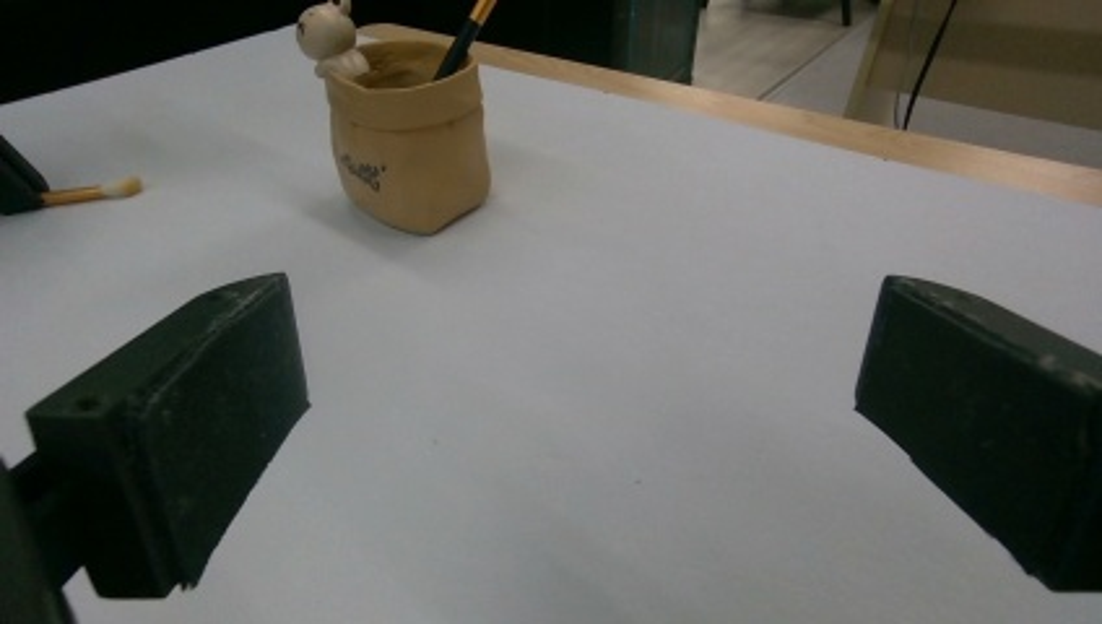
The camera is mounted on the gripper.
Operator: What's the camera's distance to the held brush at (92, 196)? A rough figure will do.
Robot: ~13 in
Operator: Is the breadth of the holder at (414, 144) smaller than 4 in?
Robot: yes
